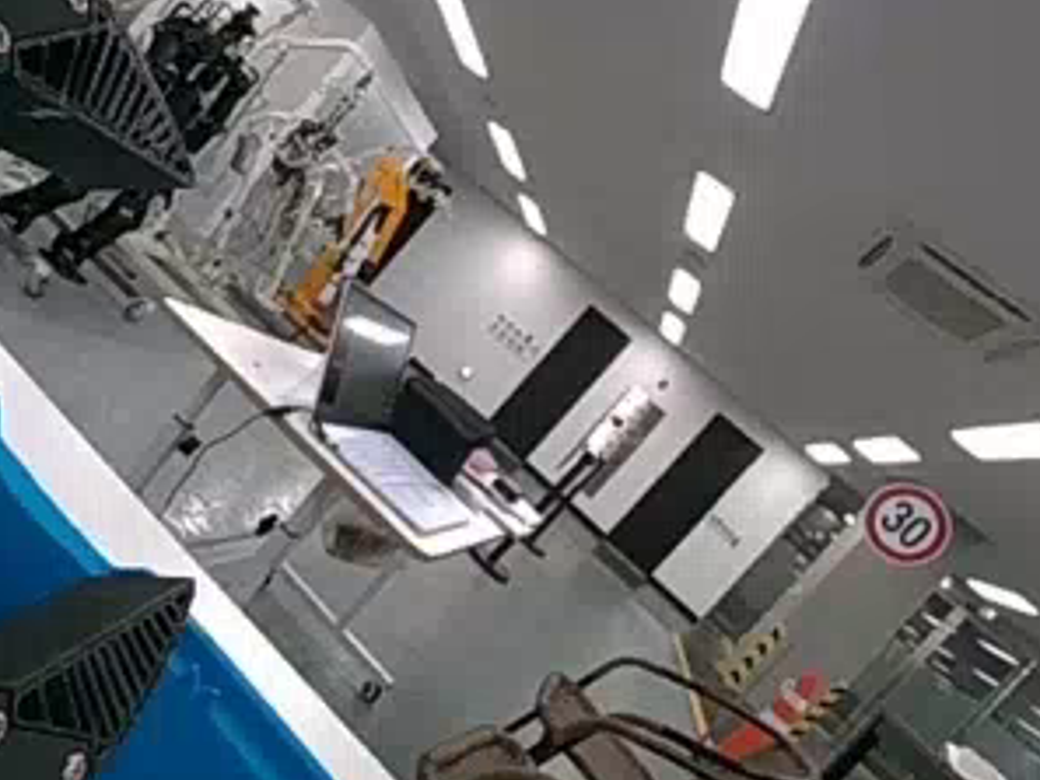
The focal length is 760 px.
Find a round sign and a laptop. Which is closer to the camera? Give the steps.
Round sign: at (908, 519), depth: about 429.6 cm
Laptop: at (372, 344), depth: about 131.8 cm
Compare the depths: 131.8 < 429.6
Closer to the camera: laptop
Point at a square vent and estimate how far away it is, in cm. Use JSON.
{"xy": [933, 285], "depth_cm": 377.1}
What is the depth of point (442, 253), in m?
8.448
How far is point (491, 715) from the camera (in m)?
2.736
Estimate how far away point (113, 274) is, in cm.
353.5
